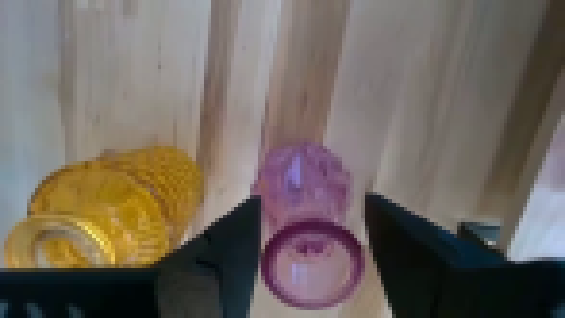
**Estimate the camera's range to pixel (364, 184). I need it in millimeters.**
211 mm

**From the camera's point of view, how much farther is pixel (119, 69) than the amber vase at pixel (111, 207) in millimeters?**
65 mm

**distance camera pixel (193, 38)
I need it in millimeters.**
187 mm

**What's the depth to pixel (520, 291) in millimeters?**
42 mm

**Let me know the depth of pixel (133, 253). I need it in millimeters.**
131 mm

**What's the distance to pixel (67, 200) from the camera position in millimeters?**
124 mm

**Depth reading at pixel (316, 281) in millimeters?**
107 mm

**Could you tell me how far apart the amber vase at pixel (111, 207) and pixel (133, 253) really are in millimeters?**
24 mm

